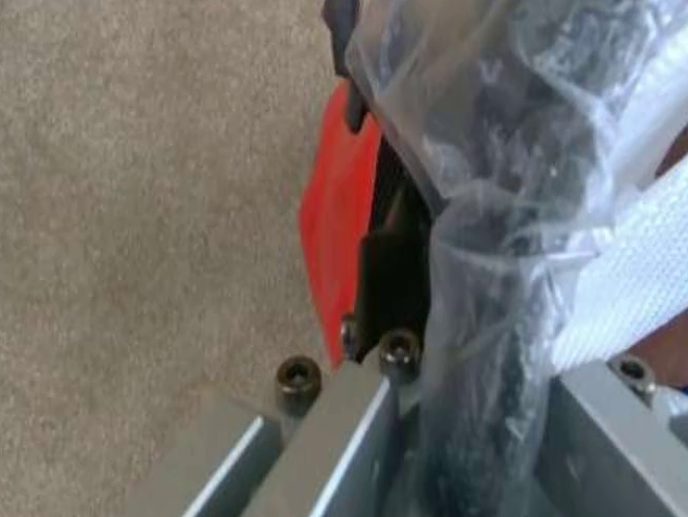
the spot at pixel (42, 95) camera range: 38 cm
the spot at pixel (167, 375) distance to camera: 39 cm
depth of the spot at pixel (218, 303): 40 cm
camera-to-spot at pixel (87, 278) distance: 38 cm
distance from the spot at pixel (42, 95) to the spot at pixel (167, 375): 18 cm
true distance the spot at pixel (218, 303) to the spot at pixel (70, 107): 15 cm
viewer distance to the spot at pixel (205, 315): 39 cm
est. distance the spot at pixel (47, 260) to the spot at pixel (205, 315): 11 cm
